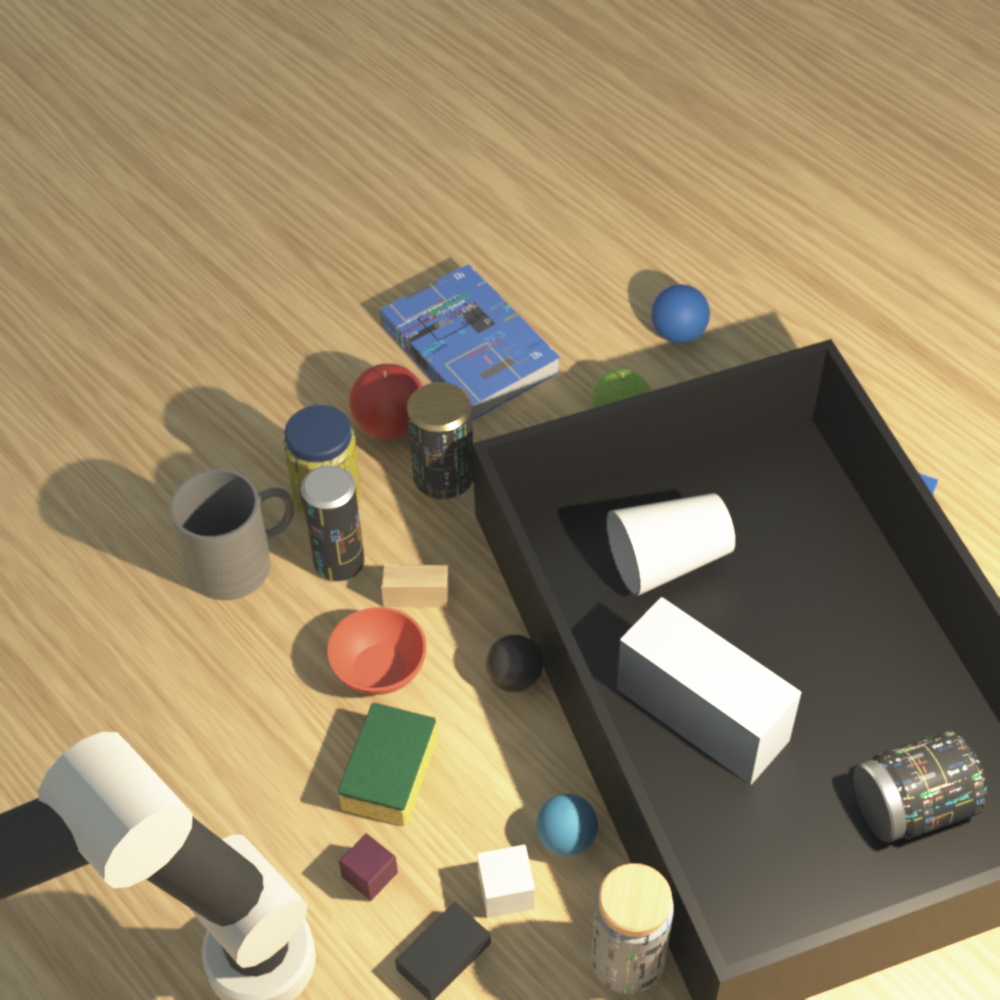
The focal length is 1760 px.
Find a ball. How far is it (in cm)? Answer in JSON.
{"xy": [567, 824], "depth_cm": 158.6}
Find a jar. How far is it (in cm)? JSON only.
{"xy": [920, 787], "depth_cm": 157.4}
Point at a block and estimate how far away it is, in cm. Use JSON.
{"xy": [506, 881], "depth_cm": 156.5}
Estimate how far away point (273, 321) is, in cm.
203.7
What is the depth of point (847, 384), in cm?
181.6
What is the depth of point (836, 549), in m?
1.83
